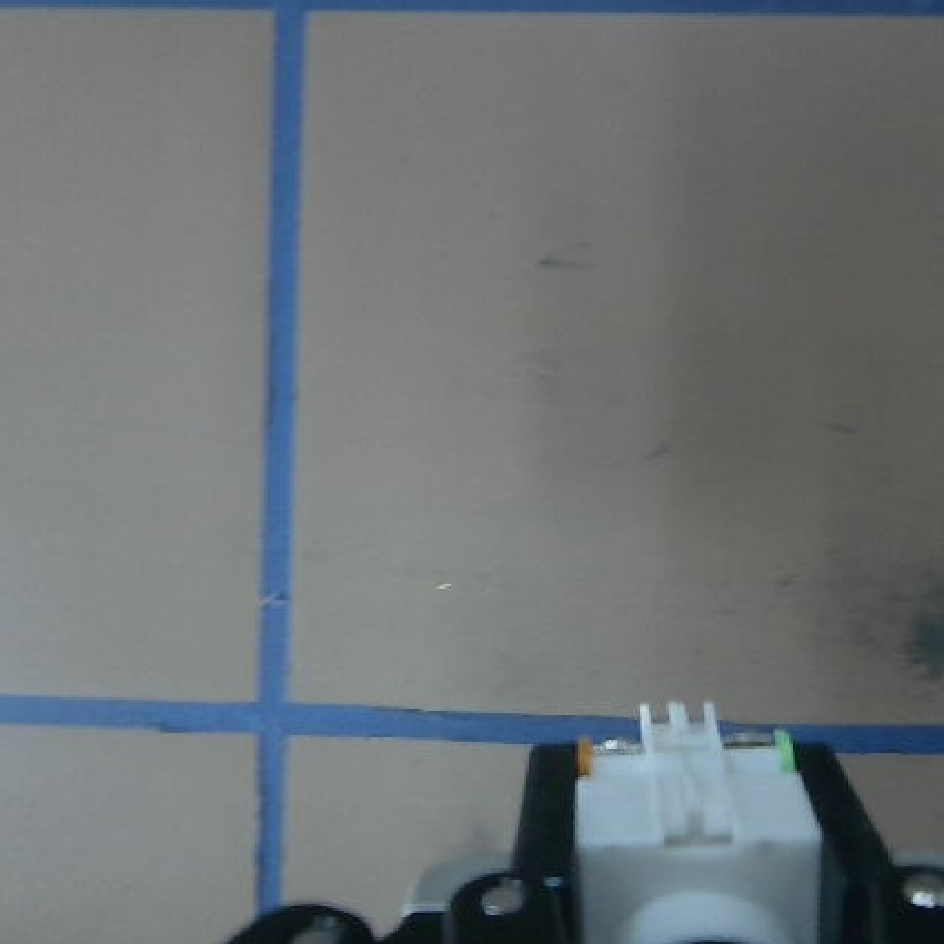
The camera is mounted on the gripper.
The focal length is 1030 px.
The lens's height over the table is 34.2 cm.
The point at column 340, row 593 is 0.0 cm above the table.
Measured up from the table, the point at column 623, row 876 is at 21.6 cm.
